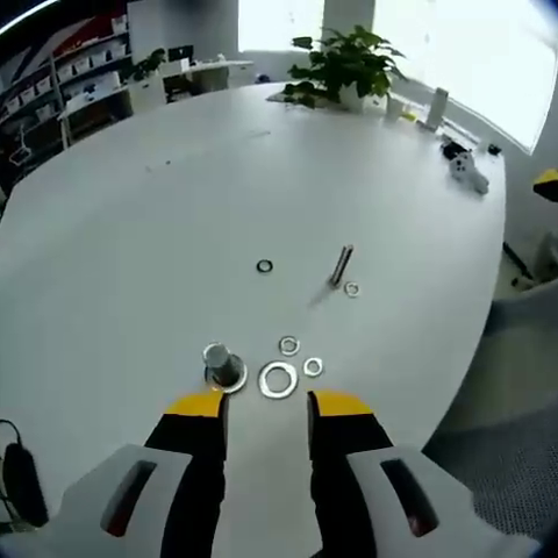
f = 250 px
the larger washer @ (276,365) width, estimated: 3.5 centimeters
